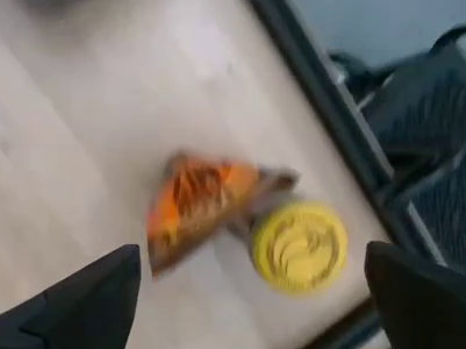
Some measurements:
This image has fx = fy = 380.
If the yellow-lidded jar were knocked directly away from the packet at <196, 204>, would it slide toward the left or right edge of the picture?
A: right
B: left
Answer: A
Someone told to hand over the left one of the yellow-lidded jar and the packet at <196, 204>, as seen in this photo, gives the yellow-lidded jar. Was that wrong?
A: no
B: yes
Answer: B
